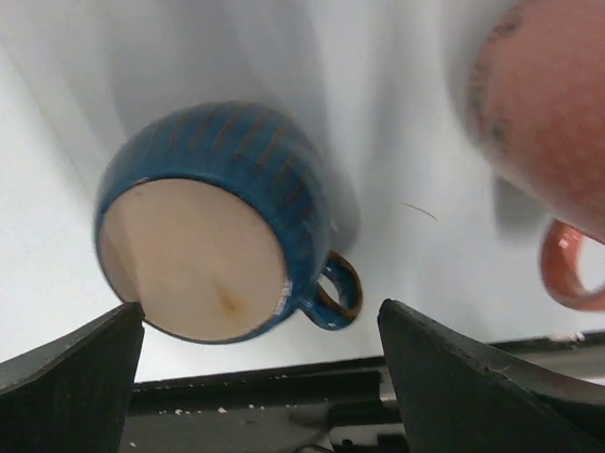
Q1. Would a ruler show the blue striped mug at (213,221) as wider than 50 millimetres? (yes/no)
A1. yes

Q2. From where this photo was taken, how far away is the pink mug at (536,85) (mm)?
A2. 105 millimetres

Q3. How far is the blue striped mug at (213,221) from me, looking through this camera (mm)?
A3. 124 millimetres

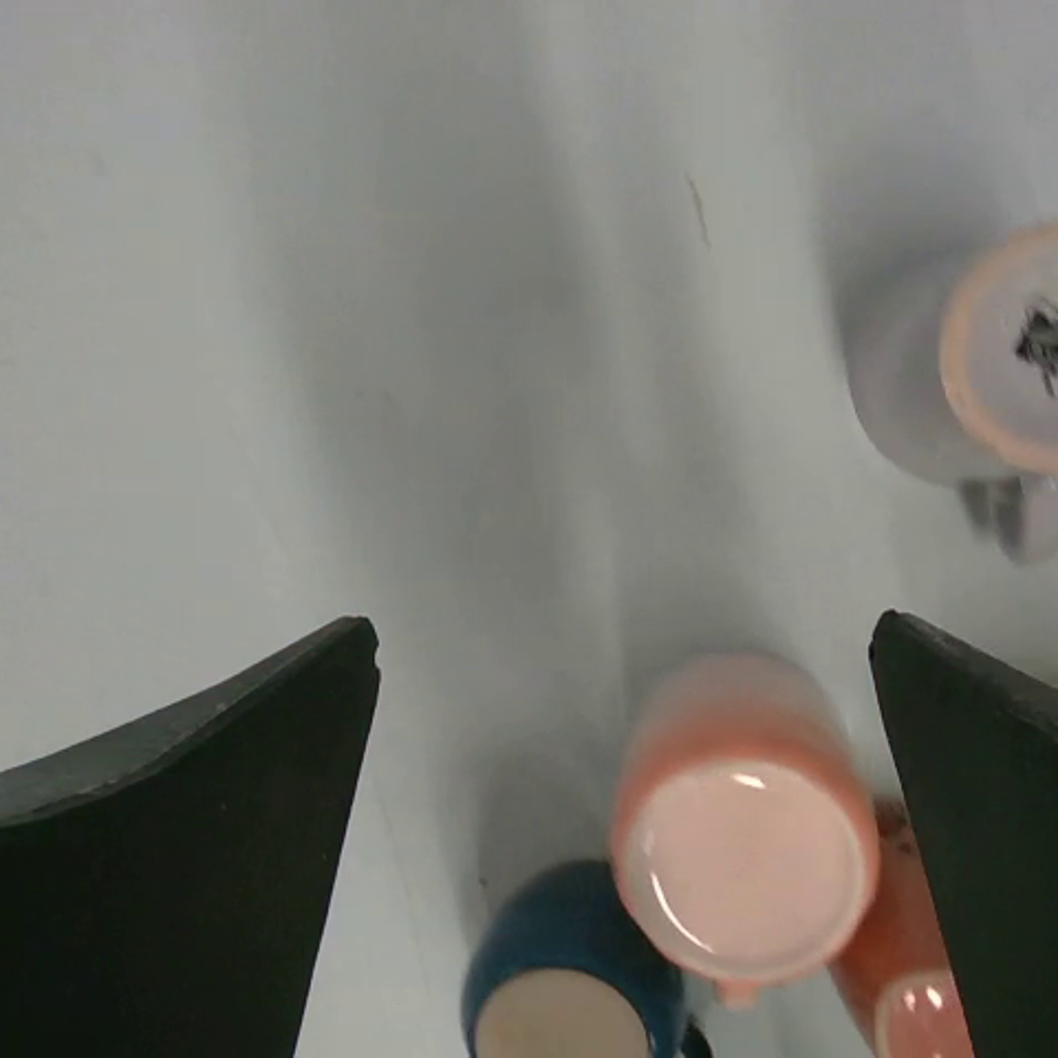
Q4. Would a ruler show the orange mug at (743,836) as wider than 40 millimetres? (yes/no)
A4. yes

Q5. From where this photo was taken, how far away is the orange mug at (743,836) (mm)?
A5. 253 millimetres

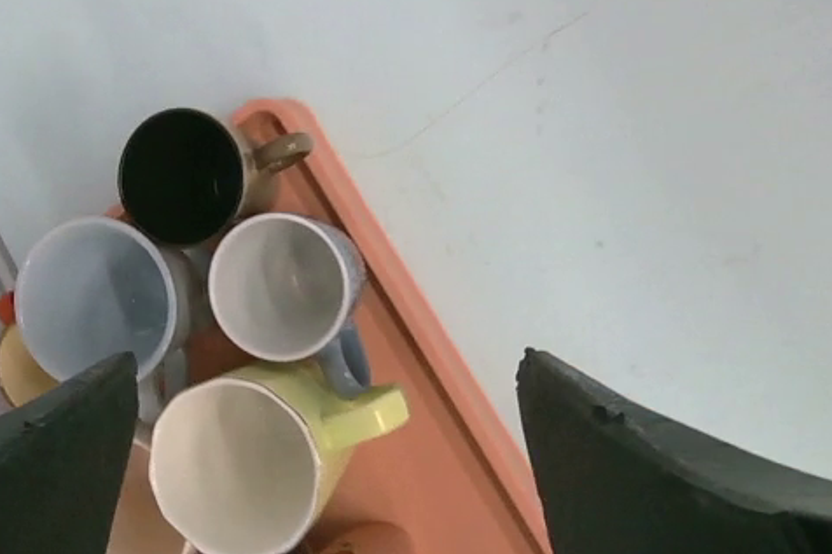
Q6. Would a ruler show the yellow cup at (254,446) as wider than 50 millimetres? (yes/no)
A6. yes

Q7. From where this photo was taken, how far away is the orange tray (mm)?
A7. 392 millimetres

